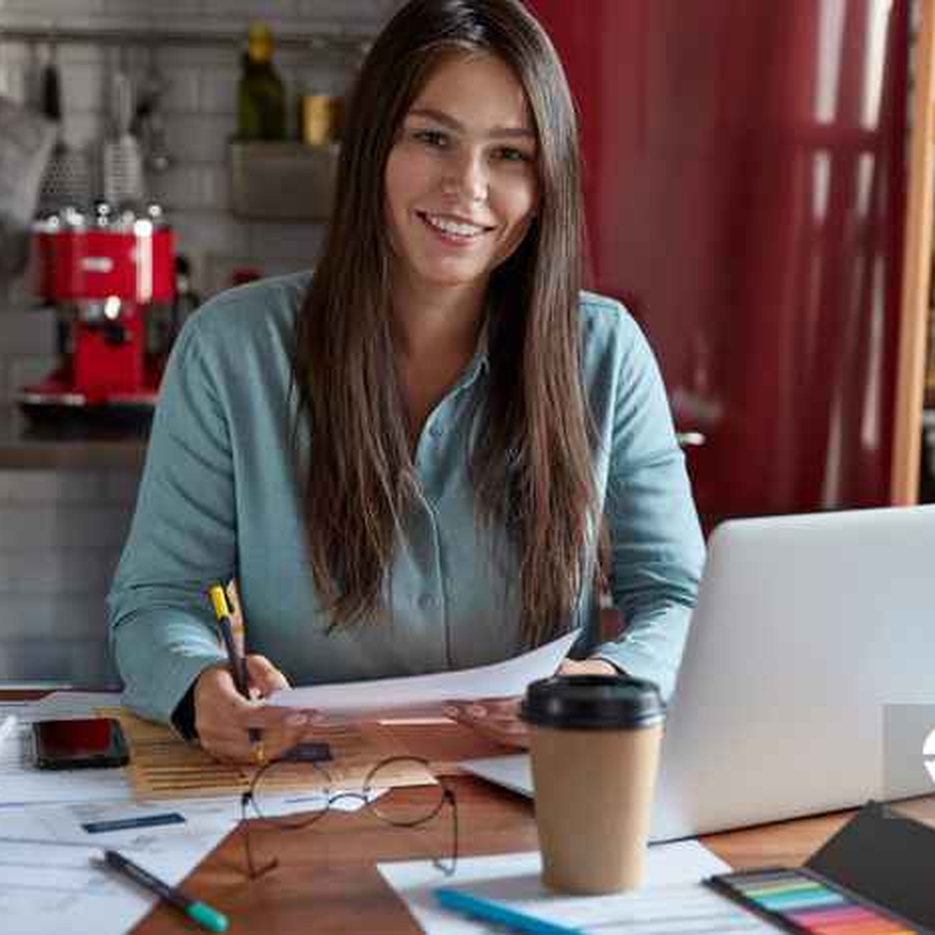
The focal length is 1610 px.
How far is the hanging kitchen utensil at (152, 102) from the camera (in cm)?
361.9
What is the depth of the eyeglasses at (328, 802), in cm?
127.0
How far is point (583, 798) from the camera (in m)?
1.052
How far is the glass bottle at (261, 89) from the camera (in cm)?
356.6
